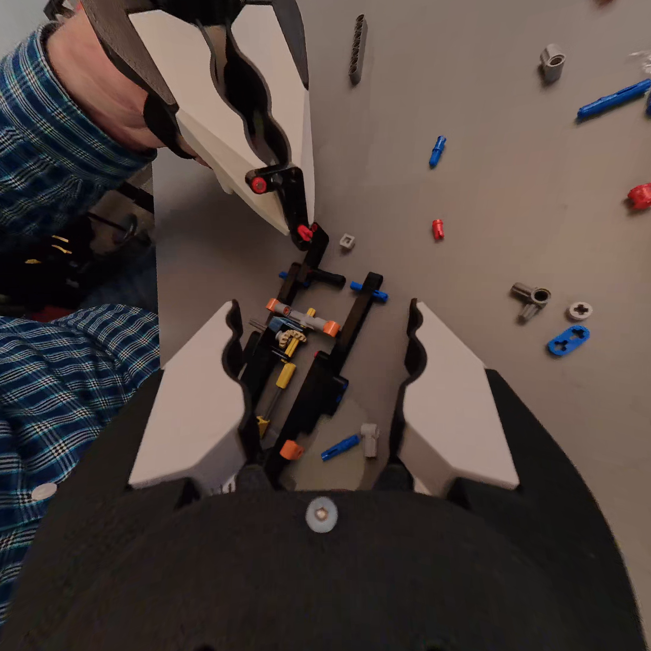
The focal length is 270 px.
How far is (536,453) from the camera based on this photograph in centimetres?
6.4

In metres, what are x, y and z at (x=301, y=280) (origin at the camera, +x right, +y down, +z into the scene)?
(-0.016, -0.031, 0.185)

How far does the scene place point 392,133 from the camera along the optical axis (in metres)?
0.186

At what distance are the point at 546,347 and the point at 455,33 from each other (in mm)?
209

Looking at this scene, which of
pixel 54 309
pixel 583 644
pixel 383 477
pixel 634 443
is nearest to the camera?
pixel 583 644

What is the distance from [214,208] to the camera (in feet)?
0.866

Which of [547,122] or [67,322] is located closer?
[547,122]

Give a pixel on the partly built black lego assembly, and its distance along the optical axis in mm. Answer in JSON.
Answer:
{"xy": [317, 389], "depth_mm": 162}

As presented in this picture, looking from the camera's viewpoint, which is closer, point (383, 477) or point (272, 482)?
point (383, 477)

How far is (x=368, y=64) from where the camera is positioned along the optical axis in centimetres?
20.9

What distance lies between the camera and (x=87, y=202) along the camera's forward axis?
25.6cm

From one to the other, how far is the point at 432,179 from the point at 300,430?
0.560 ft

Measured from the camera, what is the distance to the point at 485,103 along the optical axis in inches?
6.29

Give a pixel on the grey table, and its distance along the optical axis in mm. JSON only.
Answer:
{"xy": [493, 211], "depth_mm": 145}

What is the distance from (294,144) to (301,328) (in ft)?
0.326

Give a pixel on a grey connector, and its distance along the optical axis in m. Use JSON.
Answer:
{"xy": [532, 299], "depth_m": 0.123}

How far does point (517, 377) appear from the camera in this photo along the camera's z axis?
0.125 metres

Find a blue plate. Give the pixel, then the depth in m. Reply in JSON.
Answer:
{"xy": [569, 340], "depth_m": 0.116}

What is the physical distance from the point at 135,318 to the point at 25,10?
14.659 ft

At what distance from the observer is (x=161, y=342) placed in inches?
10.20

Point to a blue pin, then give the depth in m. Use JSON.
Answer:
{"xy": [340, 447], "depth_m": 0.151}

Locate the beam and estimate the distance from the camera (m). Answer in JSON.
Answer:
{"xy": [292, 197], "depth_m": 0.123}

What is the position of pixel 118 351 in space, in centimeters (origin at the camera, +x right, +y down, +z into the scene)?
(-20.9, 2.7, 27.7)
